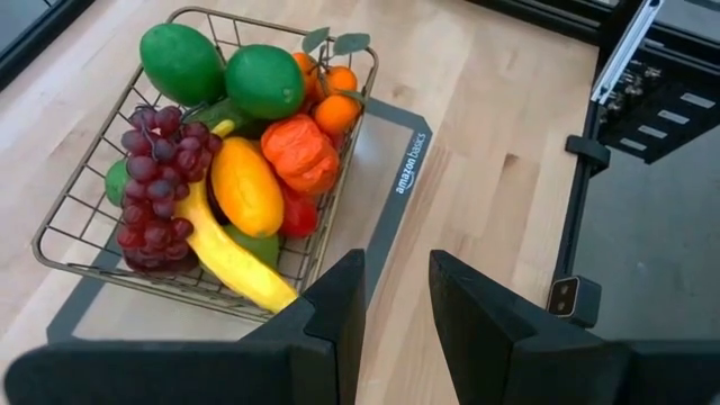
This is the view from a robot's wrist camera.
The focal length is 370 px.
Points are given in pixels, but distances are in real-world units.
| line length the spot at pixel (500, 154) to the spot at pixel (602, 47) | 0.273 metres |
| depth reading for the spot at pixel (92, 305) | 0.375 metres |
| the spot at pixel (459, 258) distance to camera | 0.423 metres |
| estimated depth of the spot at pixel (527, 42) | 0.562 metres |
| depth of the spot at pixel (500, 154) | 0.480 metres |
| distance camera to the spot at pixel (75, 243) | 0.397 metres |
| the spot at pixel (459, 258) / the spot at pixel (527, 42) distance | 0.374 metres |
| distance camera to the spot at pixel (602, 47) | 0.560 metres |
